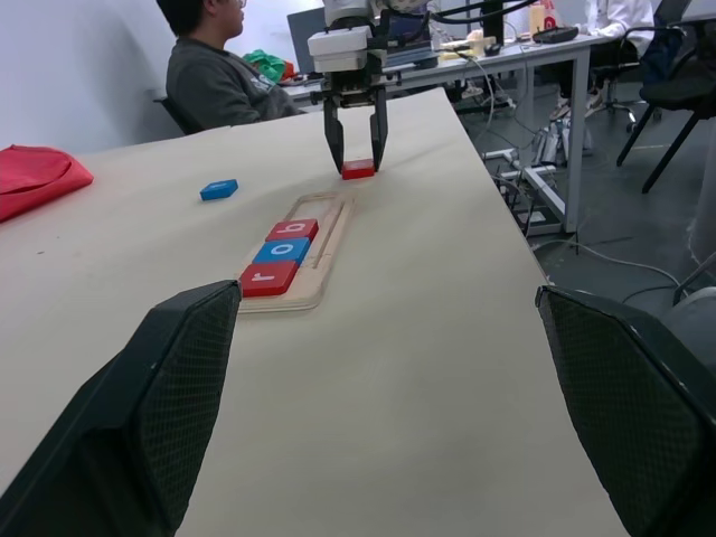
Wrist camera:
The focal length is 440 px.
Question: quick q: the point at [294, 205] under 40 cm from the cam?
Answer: yes

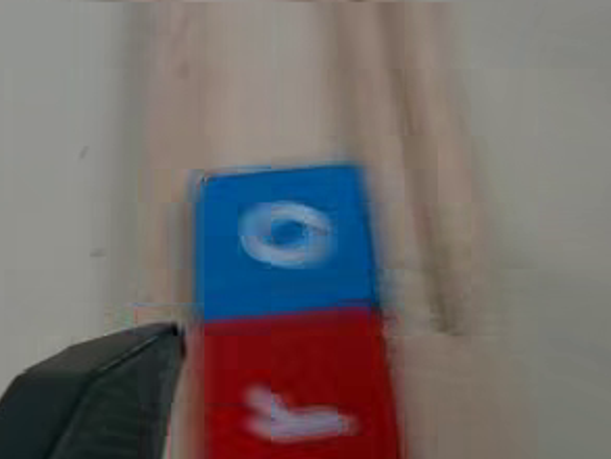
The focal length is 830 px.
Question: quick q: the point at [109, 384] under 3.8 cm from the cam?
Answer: no

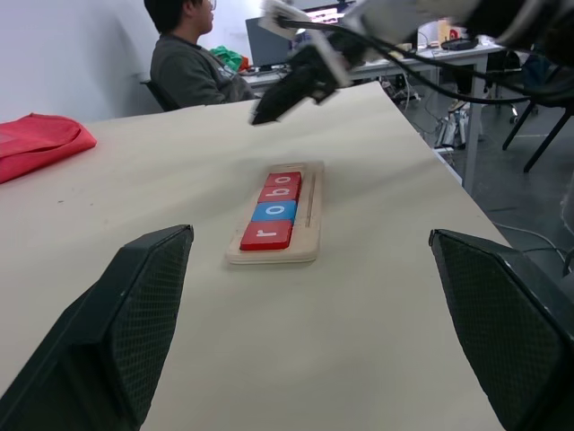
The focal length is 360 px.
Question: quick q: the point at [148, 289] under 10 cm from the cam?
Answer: yes

